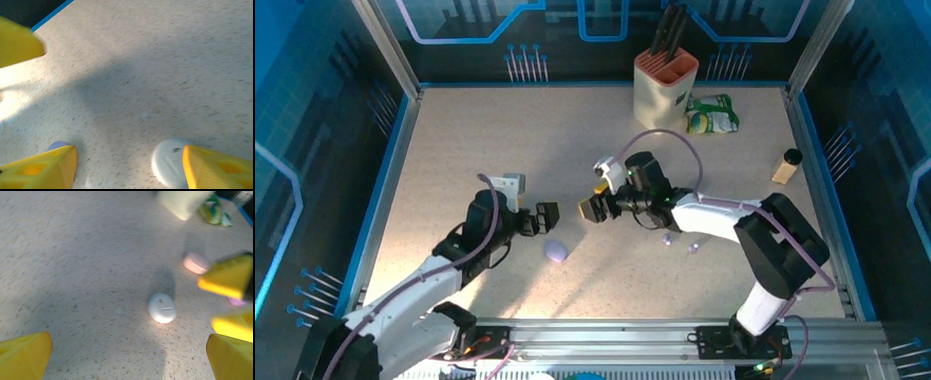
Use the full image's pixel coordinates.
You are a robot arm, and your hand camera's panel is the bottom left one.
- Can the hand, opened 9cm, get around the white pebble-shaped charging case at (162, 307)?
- Yes
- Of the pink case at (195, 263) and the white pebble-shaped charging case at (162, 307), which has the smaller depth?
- The white pebble-shaped charging case
